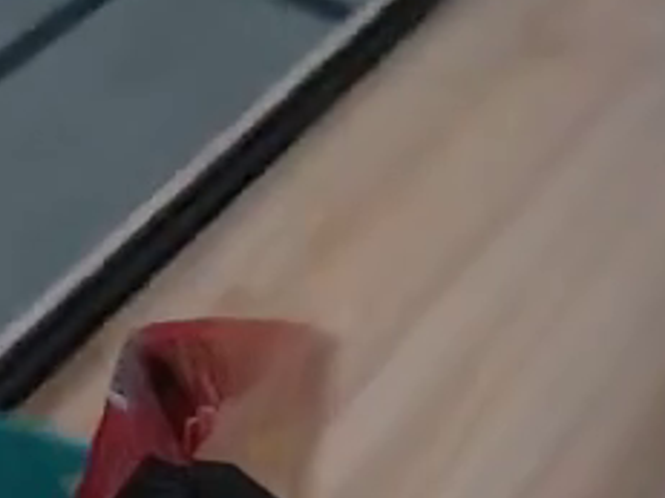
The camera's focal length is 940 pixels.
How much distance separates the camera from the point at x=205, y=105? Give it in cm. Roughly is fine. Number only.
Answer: 178
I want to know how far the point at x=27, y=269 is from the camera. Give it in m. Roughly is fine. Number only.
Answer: 1.50
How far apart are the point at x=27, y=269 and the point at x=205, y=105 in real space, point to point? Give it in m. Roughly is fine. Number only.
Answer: 0.49
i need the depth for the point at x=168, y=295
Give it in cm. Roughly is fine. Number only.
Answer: 51
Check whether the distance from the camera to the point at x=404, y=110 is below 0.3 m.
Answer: Nope.
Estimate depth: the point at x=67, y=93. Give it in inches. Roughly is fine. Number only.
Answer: 69
